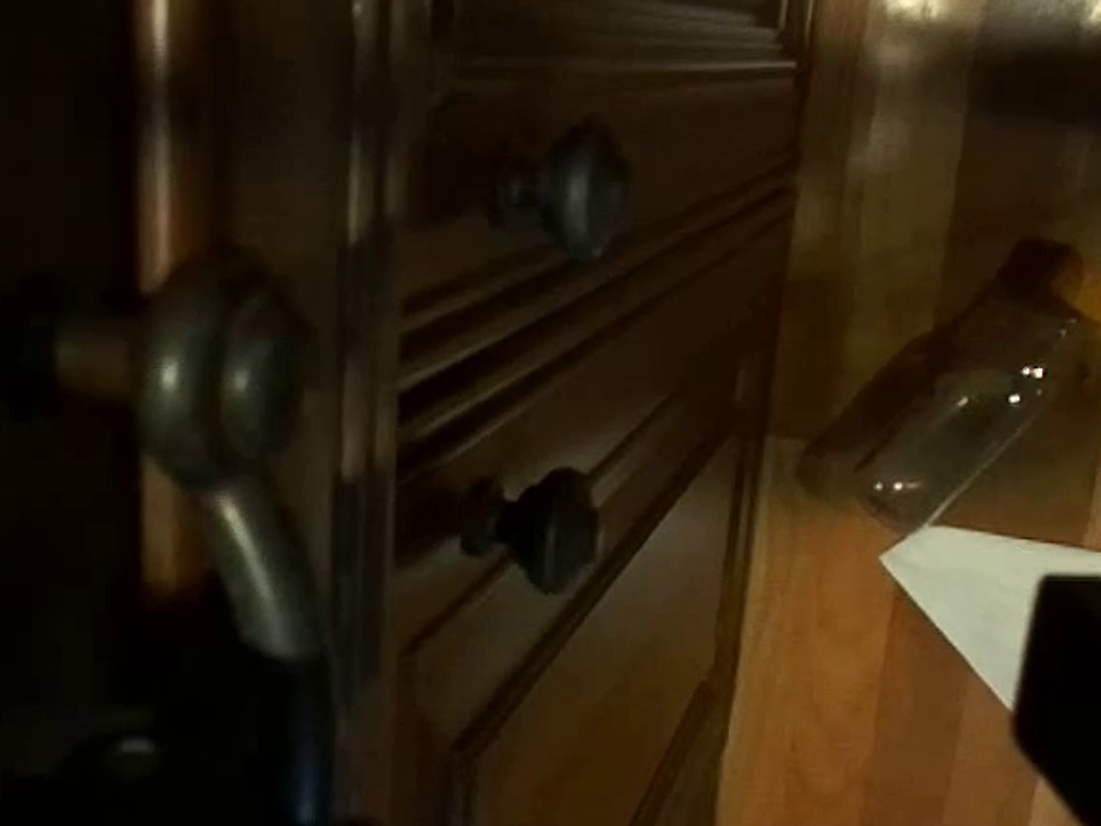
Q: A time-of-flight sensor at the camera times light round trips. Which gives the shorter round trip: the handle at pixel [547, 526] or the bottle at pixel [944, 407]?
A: the handle
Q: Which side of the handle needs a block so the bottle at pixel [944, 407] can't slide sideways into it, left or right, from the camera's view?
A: right
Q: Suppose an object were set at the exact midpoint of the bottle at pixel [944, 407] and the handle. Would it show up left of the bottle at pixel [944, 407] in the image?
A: yes
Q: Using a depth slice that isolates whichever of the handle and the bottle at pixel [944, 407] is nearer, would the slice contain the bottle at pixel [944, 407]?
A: no
